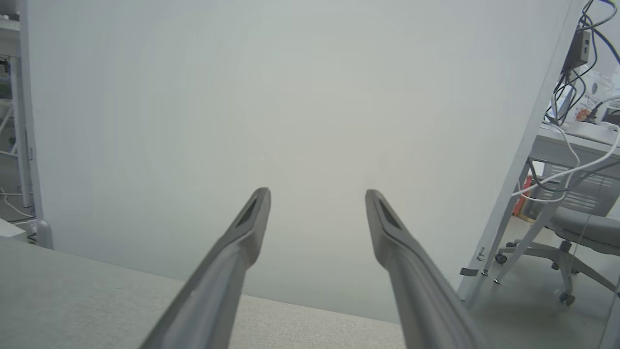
Prompt: Judging by depth only, is pixel (104, 83) nearer to the viewer than pixel (124, 228)?
Response: yes

Prompt: Judging by depth only, is pixel (401, 113) nearer to the viewer than pixel (62, 277)?
Response: no

Prompt: Judging by depth only, is pixel (244, 190) nearer to the viewer than pixel (85, 318)?
Response: no

Prompt: Estimate how far from the lens pixel (350, 17) is.
Response: 45.9 cm

Prompt: How far apart are pixel (85, 318) and pixel (62, 277) in real space, point to point?
Response: 11.0 cm

